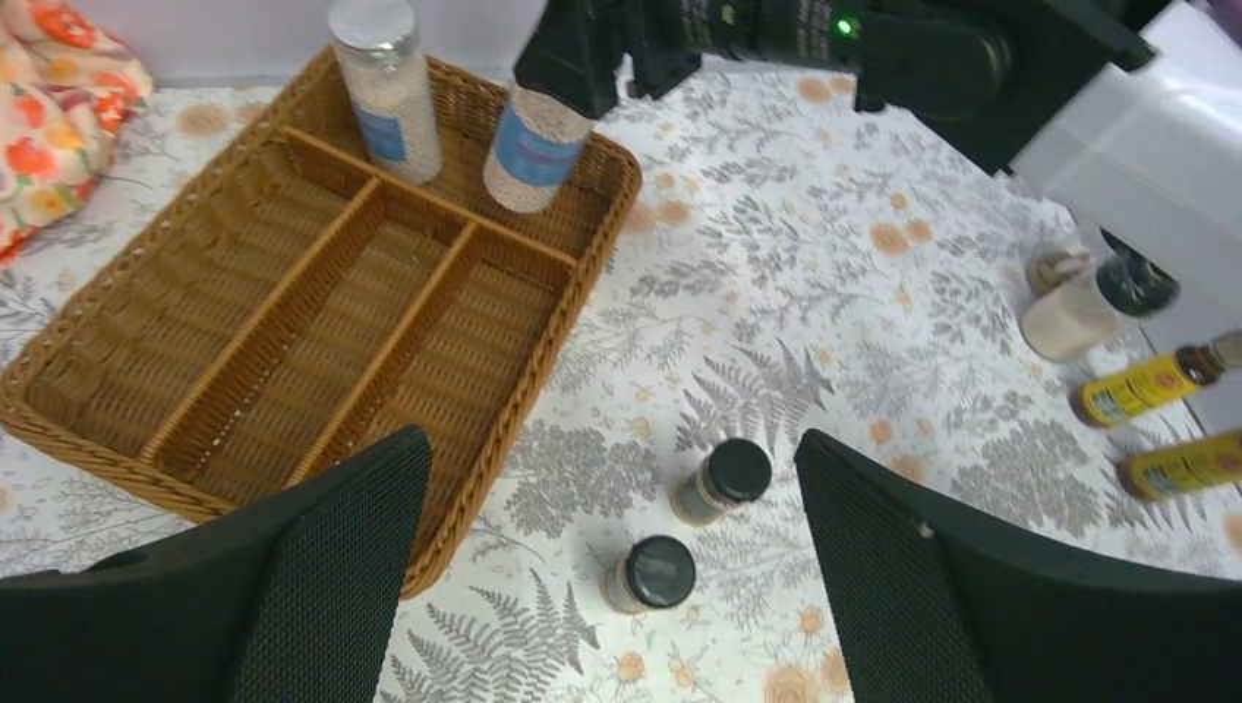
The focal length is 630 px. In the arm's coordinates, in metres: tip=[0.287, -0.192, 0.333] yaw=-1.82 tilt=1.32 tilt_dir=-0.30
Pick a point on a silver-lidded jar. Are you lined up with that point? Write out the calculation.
Silver-lidded jar: at (394, 128)
Spot straight below the gripper: (533, 581)
Offset right in the image: about -0.131 m
Offset up in the image: about 0.315 m
Image right, in the arm's axes = (cos(yaw), sin(yaw)) = (cos(-1.82), sin(-1.82)) = (-0.247, -0.969)
Image up, in the arm's axes = (-sin(yaw), cos(yaw)) = (0.969, -0.247)
Move = offset right * image right + offset up * image up = -0.131 * (-0.247, -0.969) + 0.315 * (0.969, -0.247) = (0.338, 0.049) m
Target = tip + move = (0.287, -0.192) + (0.338, 0.049) = (0.625, -0.143) m
Length of the move = sqrt(0.338^2 + 0.049^2) = 0.342 m
Lined up (within 0.02 m)? 0.342 >= 0.02, so no
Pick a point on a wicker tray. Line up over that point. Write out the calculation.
Wicker tray: at (334, 303)
Spot straight below the gripper: (533, 581)
Offset right in the image: about -0.168 m
Offset up in the image: about 0.200 m
Image right, in the arm's axes = (cos(yaw), sin(yaw)) = (cos(-1.82), sin(-1.82)) = (-0.247, -0.969)
Image up, in the arm's axes = (-sin(yaw), cos(yaw)) = (0.969, -0.247)
Move = offset right * image right + offset up * image up = -0.168 * (-0.247, -0.969) + 0.200 * (0.969, -0.247) = (0.235, 0.113) m
Target = tip + move = (0.287, -0.192) + (0.235, 0.113) = (0.522, -0.079) m
Length of the move = sqrt(0.235^2 + 0.113^2) = 0.261 m
Lined up before moving (within 0.02 m)? 0.261 >= 0.02, so no
